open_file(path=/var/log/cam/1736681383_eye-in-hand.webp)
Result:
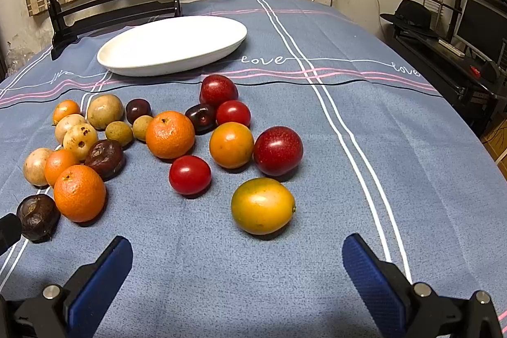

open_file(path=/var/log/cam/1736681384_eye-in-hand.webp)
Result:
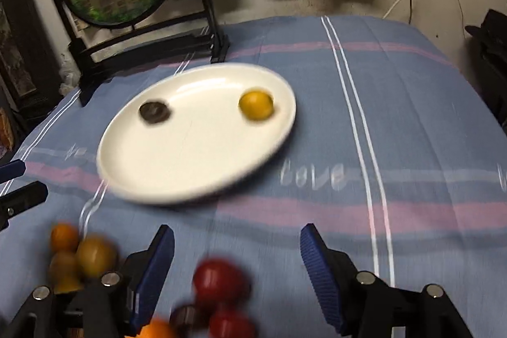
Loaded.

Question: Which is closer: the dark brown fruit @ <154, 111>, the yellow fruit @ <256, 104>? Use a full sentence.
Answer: Weighing the dark brown fruit @ <154, 111> against the yellow fruit @ <256, 104> for camera distance, the nearer is the yellow fruit.

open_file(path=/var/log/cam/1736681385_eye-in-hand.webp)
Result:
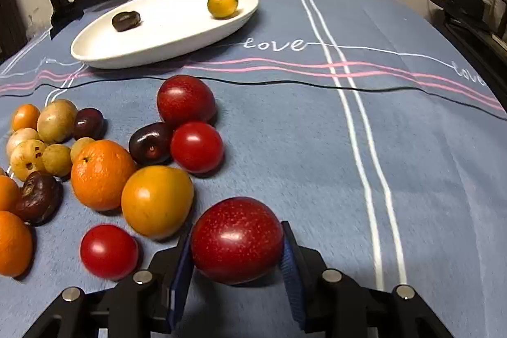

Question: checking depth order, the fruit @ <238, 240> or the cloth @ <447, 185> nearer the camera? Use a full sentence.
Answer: Of the fruit @ <238, 240> and the cloth @ <447, 185>, the one in front from the camera's view is the fruit.

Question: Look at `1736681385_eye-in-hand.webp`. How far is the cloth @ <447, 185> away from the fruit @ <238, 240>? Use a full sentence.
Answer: A straight line from the cloth @ <447, 185> to the fruit @ <238, 240> would be 14.8 centimeters long.

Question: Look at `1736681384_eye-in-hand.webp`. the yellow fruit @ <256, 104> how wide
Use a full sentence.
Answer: Side to side, the width of the yellow fruit @ <256, 104> is about 4.2 centimeters.

